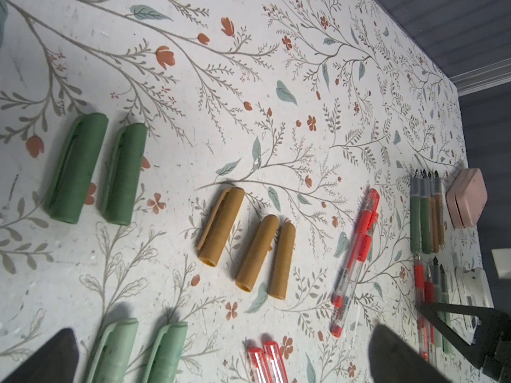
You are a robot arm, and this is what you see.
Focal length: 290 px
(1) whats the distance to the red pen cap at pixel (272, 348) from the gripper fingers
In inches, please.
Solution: approx. 6.0 inches
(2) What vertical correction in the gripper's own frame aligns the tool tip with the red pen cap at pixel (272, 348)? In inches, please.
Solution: down: 4.8 inches
